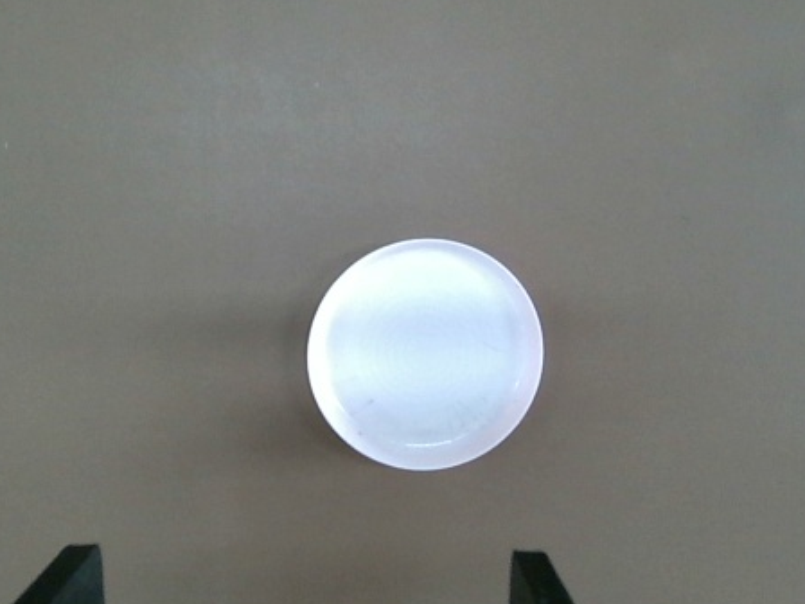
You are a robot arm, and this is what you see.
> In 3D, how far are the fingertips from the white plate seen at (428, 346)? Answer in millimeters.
404 mm
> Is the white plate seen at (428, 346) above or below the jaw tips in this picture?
above
